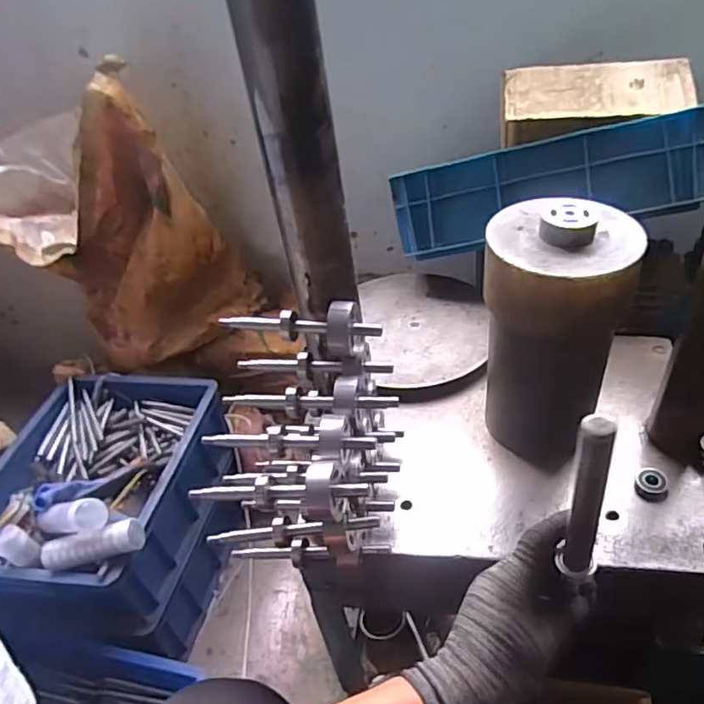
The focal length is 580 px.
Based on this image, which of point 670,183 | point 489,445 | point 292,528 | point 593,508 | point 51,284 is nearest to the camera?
point 593,508

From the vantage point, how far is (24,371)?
170.6 centimetres

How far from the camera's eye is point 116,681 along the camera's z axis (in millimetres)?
884

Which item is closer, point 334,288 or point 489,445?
point 334,288

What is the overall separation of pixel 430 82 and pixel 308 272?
0.649 metres

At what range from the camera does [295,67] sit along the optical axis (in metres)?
0.481

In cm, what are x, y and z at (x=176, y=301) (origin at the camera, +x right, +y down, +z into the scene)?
(-33.1, -8.8, 120.8)

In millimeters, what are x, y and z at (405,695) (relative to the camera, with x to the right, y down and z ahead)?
(36, 237, 374)

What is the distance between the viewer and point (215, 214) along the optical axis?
1290mm

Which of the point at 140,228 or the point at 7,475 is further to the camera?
the point at 140,228

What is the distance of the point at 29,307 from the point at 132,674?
1126 millimetres

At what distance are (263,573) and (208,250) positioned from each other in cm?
63.0

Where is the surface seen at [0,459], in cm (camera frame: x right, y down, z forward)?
(-56.6, 18.4, 102.7)

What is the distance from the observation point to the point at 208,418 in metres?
1.057

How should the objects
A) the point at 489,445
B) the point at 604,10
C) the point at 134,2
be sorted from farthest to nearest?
1. the point at 134,2
2. the point at 604,10
3. the point at 489,445

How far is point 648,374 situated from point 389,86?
2.240ft

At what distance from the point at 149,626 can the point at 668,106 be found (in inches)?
41.27

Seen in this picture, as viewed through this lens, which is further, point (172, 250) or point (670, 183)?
point (172, 250)

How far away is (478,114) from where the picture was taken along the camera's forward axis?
106.7cm

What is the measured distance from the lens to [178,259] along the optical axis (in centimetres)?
116.9

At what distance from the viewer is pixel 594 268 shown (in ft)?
1.629

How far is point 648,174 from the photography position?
766 millimetres

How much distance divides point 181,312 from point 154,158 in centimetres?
28.7
